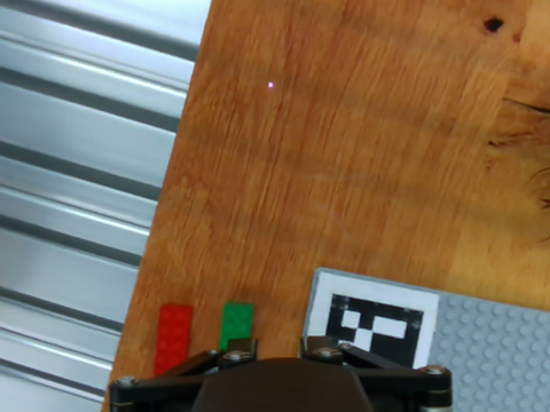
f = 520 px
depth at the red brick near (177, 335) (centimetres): 27.9
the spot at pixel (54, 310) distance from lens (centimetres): 29.5
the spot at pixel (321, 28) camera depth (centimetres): 28.0
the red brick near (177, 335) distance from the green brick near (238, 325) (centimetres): 3.4
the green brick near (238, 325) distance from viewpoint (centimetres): 28.0
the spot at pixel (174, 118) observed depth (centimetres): 28.7
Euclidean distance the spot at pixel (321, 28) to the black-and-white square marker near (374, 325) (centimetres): 16.3
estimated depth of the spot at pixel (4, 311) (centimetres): 29.7
